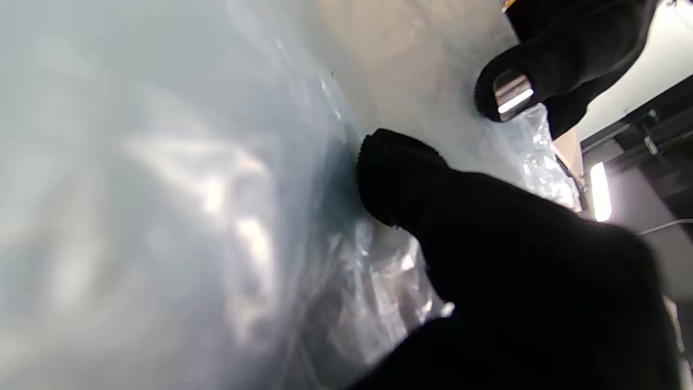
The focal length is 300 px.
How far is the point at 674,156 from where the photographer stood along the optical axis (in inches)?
120.67

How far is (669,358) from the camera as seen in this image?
4.3 centimetres

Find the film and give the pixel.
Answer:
(163,206)

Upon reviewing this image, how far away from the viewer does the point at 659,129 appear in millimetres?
3224
